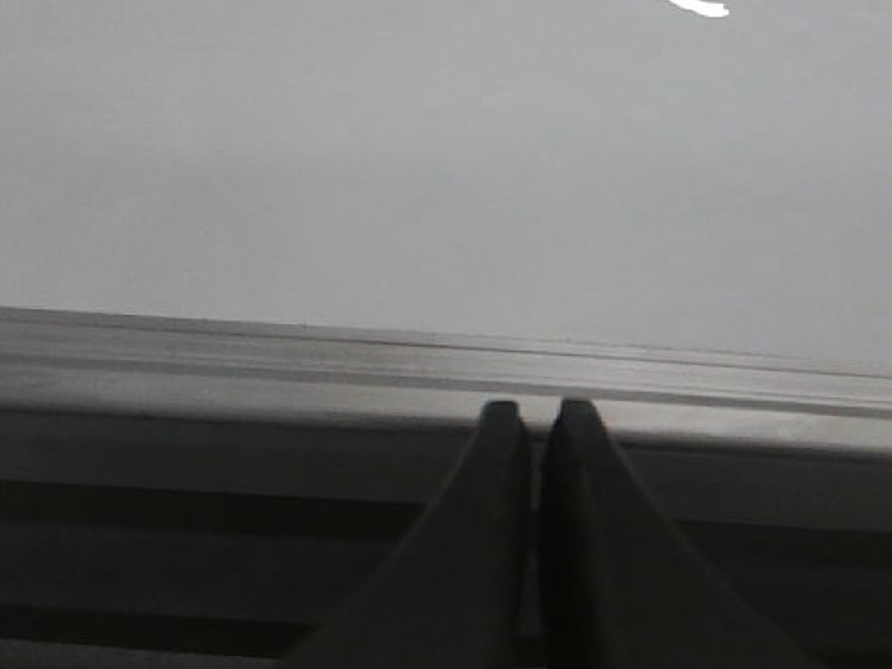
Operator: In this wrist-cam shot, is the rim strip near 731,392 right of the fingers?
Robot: Yes
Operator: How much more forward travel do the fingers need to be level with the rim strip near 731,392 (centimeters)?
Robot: ~6.2 cm
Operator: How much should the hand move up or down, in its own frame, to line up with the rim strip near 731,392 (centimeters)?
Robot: 2.8 cm down
